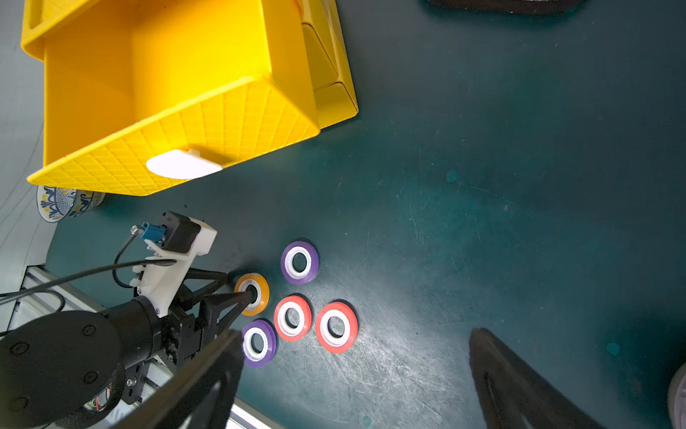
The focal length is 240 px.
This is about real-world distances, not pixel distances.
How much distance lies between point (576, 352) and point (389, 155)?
270 millimetres

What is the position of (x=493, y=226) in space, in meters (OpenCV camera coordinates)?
(0.165, 0.016, 0.268)

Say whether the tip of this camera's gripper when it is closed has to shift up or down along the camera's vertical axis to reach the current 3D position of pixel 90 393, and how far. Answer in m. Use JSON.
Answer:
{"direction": "down", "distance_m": 0.073}

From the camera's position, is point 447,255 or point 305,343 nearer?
point 447,255

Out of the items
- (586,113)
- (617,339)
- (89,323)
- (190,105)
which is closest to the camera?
(190,105)

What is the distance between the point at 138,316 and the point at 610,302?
1.468ft

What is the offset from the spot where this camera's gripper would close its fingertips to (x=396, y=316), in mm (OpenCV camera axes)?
(55, 66, 190)

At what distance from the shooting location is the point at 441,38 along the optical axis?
0.314m

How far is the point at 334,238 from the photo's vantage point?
1.054 feet

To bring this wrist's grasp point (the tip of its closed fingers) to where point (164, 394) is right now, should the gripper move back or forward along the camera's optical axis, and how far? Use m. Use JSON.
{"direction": "back", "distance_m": 0.033}

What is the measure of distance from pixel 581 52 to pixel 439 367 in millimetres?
361

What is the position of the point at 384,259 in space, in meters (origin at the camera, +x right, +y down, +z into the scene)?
(0.047, 0.055, 0.298)

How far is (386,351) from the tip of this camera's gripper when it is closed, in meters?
0.219

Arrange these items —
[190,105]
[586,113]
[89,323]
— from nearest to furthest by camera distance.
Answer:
[190,105], [89,323], [586,113]

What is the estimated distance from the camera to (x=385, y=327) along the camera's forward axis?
0.287 meters

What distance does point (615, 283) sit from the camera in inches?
9.14

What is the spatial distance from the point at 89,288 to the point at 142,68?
1.491 ft

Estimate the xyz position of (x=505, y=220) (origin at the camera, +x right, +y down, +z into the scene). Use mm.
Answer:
(176, 9, 266)

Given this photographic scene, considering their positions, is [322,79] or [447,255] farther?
[447,255]

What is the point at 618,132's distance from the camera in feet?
0.811

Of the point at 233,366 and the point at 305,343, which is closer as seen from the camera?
the point at 233,366

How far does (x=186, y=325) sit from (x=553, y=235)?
38.7 cm

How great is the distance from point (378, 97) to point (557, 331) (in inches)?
12.58

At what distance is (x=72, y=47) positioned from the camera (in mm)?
187

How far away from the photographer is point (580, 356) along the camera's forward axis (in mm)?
232

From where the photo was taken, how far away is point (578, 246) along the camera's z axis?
244mm

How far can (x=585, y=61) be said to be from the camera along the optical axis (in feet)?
0.865
